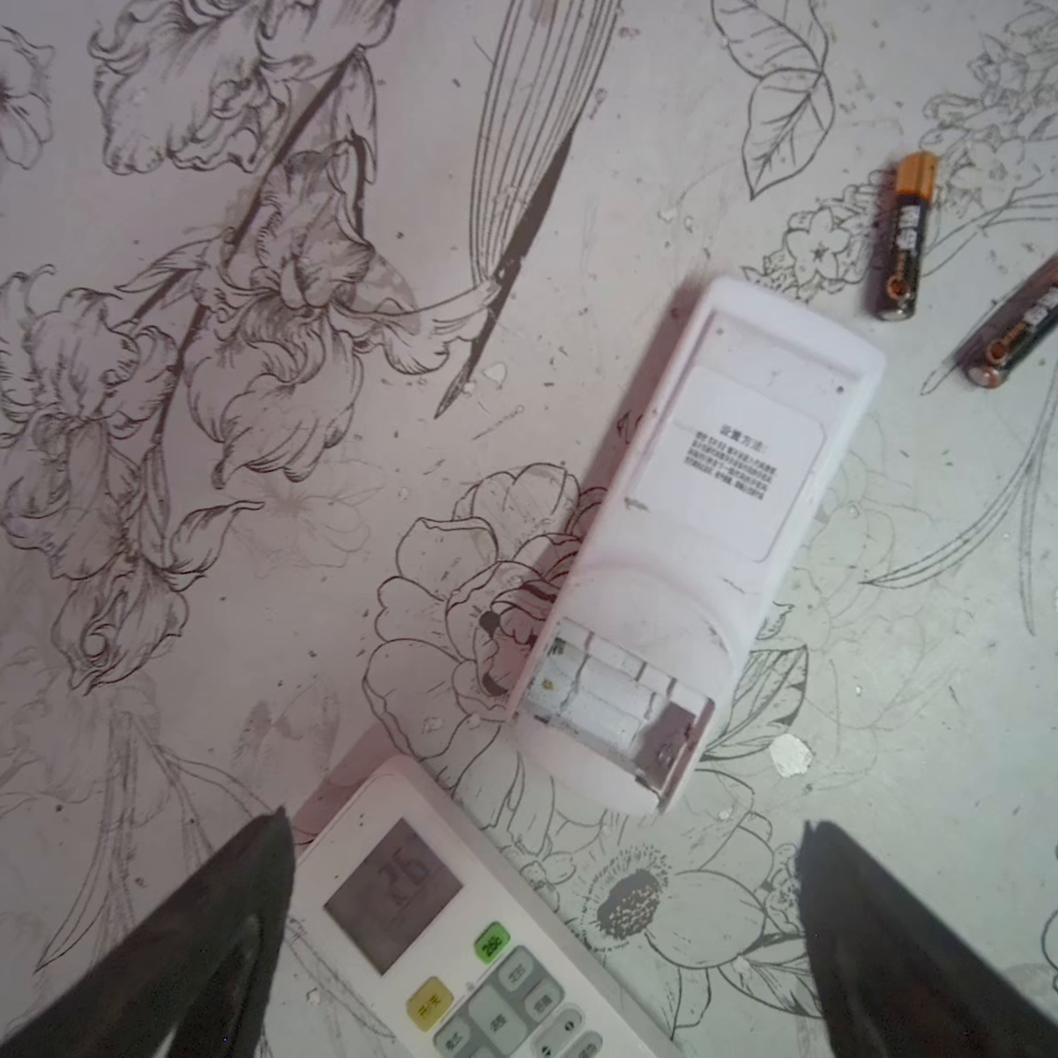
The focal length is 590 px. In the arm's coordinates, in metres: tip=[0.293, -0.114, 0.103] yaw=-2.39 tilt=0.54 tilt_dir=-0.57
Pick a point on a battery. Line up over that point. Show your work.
Battery: pixel (988, 368)
Going straight down, the gripper lands at: (576, 716)
Offset right in the picture ≈ 0.118 m
Offset up in the picture ≈ 0.092 m
Picture right, in the arm's axes = (cos(yaw), sin(yaw)) = (cos(-2.39), sin(-2.39)) = (-0.731, -0.683)
Picture up, in the arm's axes = (-sin(yaw), cos(yaw)) = (0.683, -0.731)
Move = offset right · picture right + offset up · picture up = 0.118 · (-0.731, -0.683) + 0.092 · (0.683, -0.731) = (-0.023, -0.148) m
New position = tip + move = (0.293, -0.114) + (-0.023, -0.148) = (0.270, -0.262) m
Distance to move = √((-0.023)² + (-0.148)²) = 0.150 m
Lined up already (within 0.02 m)? 0.150 ≥ 0.02, so no
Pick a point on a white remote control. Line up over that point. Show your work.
White remote control: pixel (418, 912)
Going straight down, the gripper lands at: (576, 716)
Offset right in the picture ≈ -0.048 m
Offset up in the picture ≈ -0.056 m
Picture right, in the arm's axes = (cos(yaw), sin(yaw)) = (cos(-2.39), sin(-2.39)) = (-0.731, -0.683)
Picture up, in the arm's axes = (-sin(yaw), cos(yaw)) = (0.683, -0.731)
Move = offset right · picture right + offset up · picture up = -0.048 · (-0.731, -0.683) + (-0.056) · (0.683, -0.731) = (-0.003, 0.074) m
New position = tip + move = (0.293, -0.114) + (-0.003, 0.074) = (0.290, -0.040) m
Distance to move = √((-0.003)² + 0.074²) = 0.074 m
Lined up already (within 0.02 m)? 0.074 ≥ 0.02, so no
